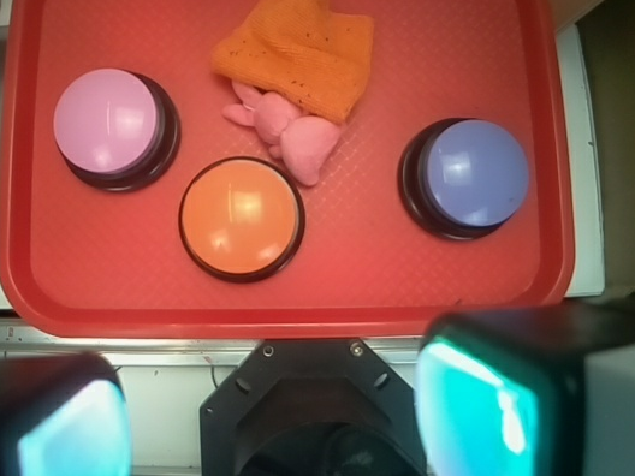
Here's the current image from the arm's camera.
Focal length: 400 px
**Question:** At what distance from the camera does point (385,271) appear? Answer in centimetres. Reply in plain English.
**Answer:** The distance from the camera to point (385,271) is 28.7 centimetres.

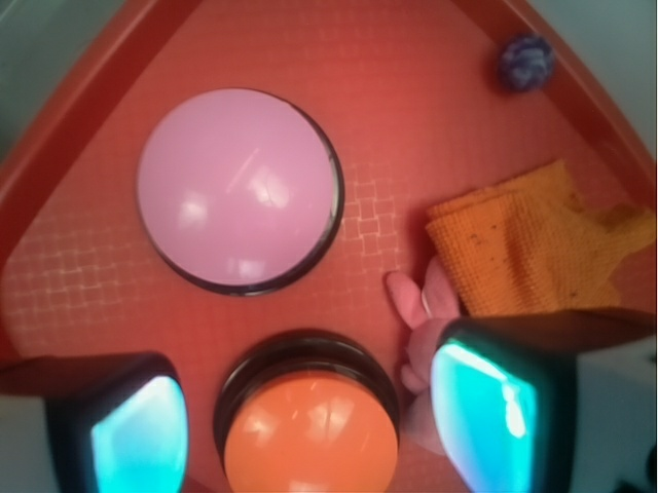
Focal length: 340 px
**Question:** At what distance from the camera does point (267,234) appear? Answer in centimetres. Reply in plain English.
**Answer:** The distance from the camera to point (267,234) is 11.8 centimetres.

